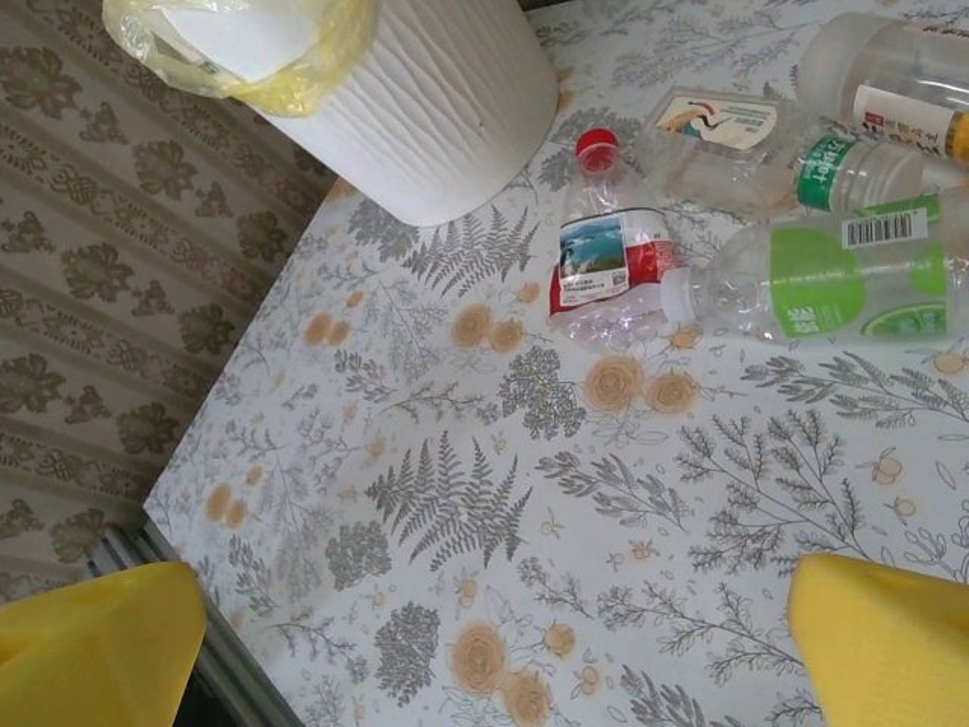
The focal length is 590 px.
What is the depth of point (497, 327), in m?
0.478
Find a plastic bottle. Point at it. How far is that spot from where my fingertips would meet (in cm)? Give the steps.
Where the fingertips would meet: at (496, 588), depth ~ 9.3 cm
Plastic bottle: at (732, 152), depth ~ 35.1 cm
Ahead = object depth - fingertip depth = 35.1 - 9.3 = 25.8 cm
Right of the fingertips ~ 14.4 cm
Down from the fingertips ~ -16.1 cm
Straight-line distance = sqrt(ahead**2 + right**2 + down**2) = sqrt(25.8**2 + 14.4**2 + (-16.1)**2) = 33.6 cm
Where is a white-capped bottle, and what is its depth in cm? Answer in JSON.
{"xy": [889, 76], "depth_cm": 32.0}
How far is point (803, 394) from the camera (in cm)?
32.2
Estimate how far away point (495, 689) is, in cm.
34.9
